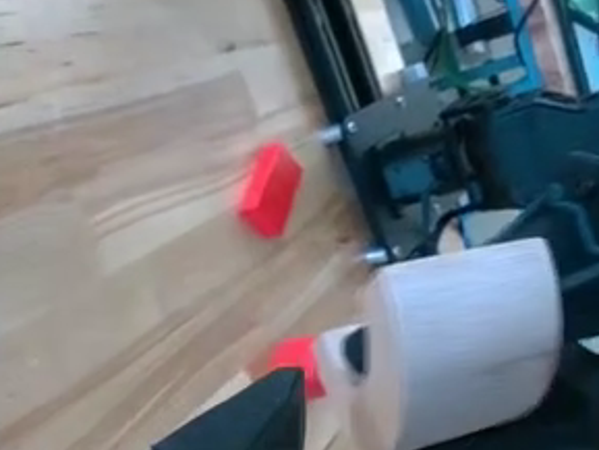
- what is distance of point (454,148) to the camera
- Roughly 52.4 centimetres from the viewpoint.
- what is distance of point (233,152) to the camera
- Roughly 45.3 centimetres from the viewpoint.
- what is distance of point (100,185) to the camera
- Roughly 36.2 centimetres from the viewpoint.
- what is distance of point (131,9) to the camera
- Roughly 41.0 centimetres from the viewpoint.
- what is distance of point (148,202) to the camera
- Roughly 38.5 centimetres from the viewpoint.
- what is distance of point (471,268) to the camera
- Roughly 11.1 centimetres from the viewpoint.
